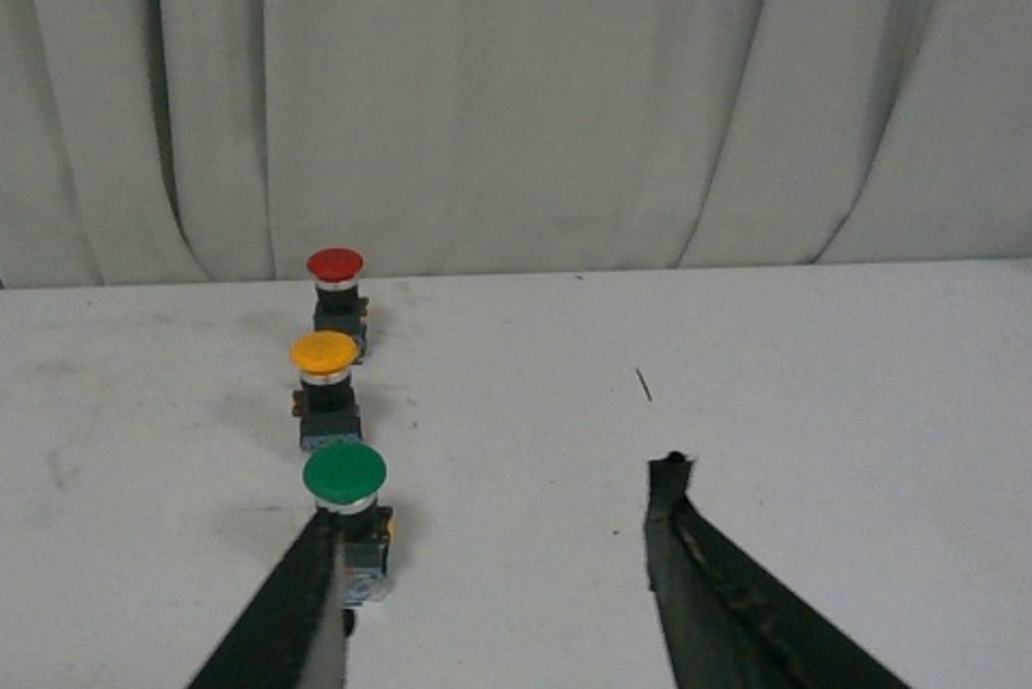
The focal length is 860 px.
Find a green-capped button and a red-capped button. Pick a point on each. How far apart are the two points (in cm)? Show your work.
Green-capped button: at (342, 471), depth ≈ 39.3 cm
Red-capped button: at (337, 262), depth ≈ 58.1 cm
Offset across the image ≈ 11.0 cm
Depth offset = 58.1 − 39.3 = 18.8 cm
Straight-line distance = √(offset across the image² + depth offset²) = √(11.0² + 18.8²) = 21.8 cm
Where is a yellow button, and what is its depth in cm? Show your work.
Pixel: (324, 353)
Opposite edges: (290, 353), (357, 353)
Apparent span = 357 − 290 = 67 px
True span ≈ 3.7 cm
Depth = focal length × true span / apparent span = 860 × 3.7 / 67 = 47.5 cm
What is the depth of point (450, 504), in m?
0.482
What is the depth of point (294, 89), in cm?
60.7
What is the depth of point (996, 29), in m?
0.581
